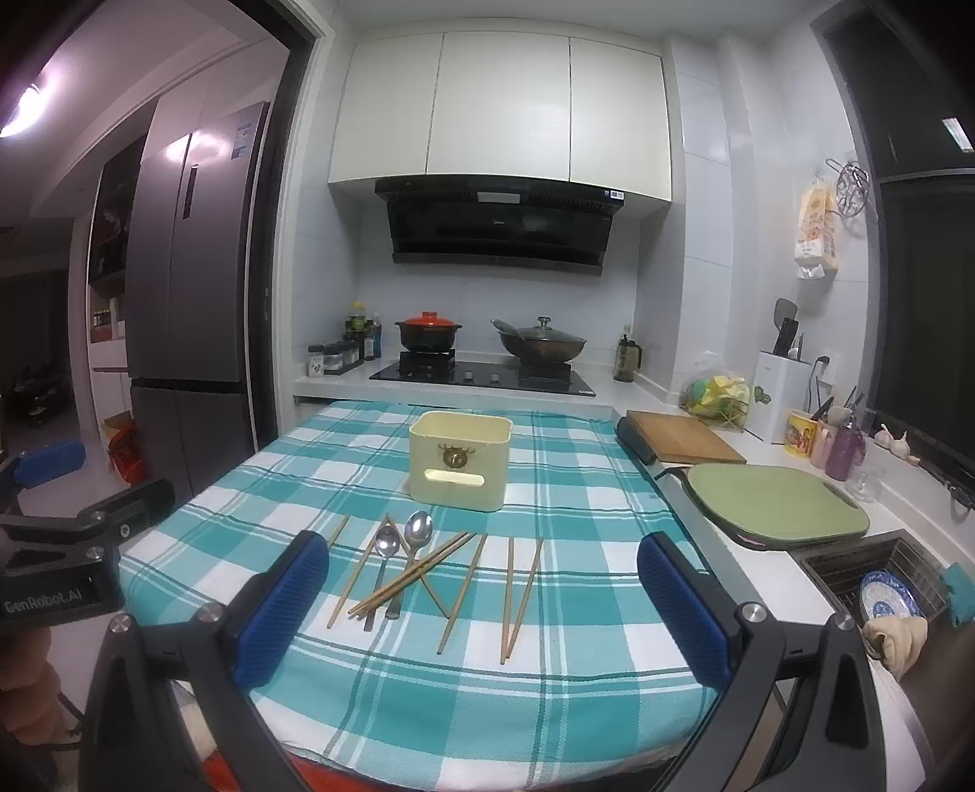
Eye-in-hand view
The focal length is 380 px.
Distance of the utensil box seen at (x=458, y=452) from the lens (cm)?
Roughly 57.4 cm.
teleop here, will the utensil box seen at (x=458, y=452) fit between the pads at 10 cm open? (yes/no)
No.
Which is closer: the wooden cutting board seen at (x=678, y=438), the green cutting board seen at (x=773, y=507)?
The green cutting board.
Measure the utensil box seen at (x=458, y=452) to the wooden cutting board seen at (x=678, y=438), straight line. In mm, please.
Roughly 520 mm.
